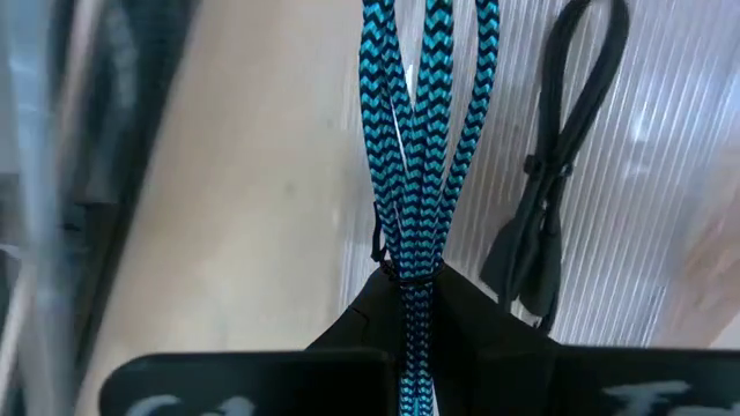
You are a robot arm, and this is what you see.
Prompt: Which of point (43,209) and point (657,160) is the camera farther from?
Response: point (43,209)

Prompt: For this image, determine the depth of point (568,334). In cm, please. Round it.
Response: 14 cm

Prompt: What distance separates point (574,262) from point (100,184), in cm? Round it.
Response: 18 cm

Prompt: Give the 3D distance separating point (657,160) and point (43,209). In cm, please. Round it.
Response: 23 cm

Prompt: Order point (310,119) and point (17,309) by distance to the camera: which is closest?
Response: point (310,119)

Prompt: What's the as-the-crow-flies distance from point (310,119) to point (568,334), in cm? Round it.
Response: 13 cm

